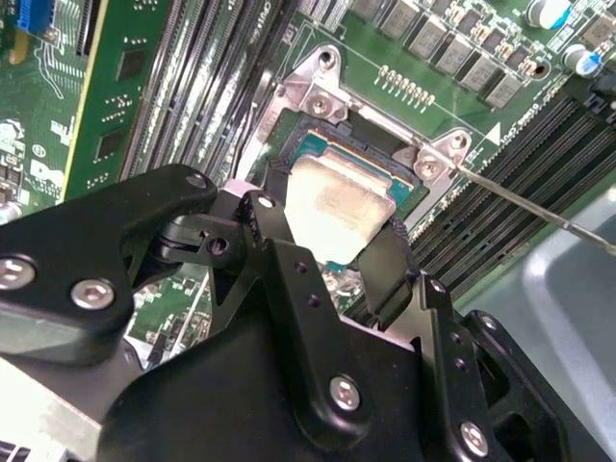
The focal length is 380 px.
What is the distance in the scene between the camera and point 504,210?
15.4 cm

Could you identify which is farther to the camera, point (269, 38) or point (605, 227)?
point (605, 227)

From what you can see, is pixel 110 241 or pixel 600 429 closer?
pixel 110 241

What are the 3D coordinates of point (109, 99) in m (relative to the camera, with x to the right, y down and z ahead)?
(-0.059, -0.039, 0.114)

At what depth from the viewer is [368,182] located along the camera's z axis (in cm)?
13.9

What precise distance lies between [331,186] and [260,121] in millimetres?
35

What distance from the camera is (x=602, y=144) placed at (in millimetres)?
133

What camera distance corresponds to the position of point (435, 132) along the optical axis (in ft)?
0.45

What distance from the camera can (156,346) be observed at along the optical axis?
0.22 metres

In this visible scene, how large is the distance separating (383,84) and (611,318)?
0.371ft

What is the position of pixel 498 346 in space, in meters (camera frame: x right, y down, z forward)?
(0.052, 0.032, 0.103)

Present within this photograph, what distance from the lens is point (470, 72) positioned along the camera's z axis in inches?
4.71

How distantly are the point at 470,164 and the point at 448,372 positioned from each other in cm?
9.0

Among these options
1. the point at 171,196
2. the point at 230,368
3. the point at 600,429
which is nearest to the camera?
the point at 230,368

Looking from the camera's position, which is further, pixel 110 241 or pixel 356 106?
pixel 356 106

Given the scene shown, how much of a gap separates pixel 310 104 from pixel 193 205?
57mm

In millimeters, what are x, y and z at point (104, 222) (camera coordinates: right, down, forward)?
(-39, -1, 74)

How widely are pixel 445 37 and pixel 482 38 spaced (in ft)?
0.05

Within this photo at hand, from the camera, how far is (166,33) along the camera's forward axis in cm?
11.9

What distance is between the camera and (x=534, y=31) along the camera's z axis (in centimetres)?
11.6

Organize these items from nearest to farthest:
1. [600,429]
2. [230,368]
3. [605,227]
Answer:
1. [230,368]
2. [600,429]
3. [605,227]

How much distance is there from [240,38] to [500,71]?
0.273 feet

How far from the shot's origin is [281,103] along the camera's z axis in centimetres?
13.3
